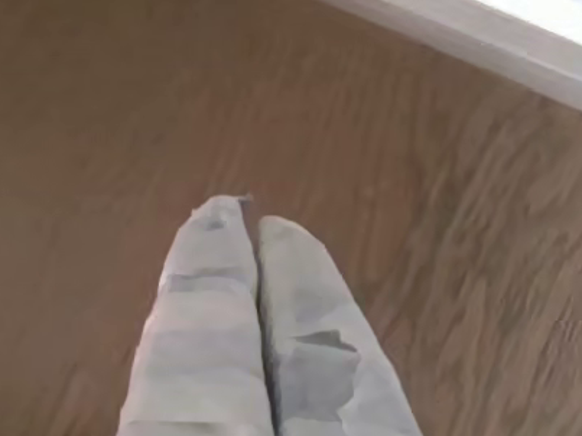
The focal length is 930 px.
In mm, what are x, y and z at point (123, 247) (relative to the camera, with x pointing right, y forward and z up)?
(-89, 484, -16)

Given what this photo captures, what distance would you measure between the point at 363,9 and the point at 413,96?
0.158 feet

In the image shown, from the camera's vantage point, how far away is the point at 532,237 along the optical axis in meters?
0.462

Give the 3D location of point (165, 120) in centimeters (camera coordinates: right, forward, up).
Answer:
(-6.6, 48.4, 5.0)

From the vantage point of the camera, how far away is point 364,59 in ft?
1.552

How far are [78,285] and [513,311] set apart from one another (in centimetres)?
22.0

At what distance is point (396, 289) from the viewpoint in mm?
468

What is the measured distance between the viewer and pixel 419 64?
1.541 ft

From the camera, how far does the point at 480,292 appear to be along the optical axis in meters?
0.463

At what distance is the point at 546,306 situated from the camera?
460 mm

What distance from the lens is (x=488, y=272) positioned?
0.463 m

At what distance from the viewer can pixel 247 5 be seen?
1.579 ft

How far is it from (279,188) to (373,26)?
90 millimetres

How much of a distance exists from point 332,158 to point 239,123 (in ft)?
0.167

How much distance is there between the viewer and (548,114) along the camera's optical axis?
0.462 meters

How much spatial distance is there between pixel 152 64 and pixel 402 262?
16.3cm

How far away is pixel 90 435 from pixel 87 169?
14.2 centimetres

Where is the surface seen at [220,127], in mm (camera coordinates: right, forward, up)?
(-38, 481, 46)
